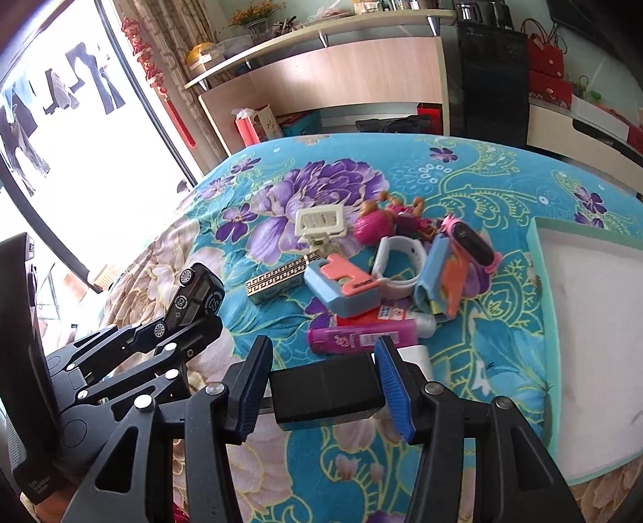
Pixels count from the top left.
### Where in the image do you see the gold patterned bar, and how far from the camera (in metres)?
[278, 281], 0.23 m

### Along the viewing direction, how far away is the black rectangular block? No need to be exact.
It's 0.10 m away.

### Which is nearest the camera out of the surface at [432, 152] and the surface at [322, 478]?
That would be the surface at [322, 478].

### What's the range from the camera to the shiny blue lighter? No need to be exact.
This image doesn't seem to have a shiny blue lighter in it.

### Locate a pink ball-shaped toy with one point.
[373, 228]

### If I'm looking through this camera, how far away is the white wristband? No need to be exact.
About 0.22 m.

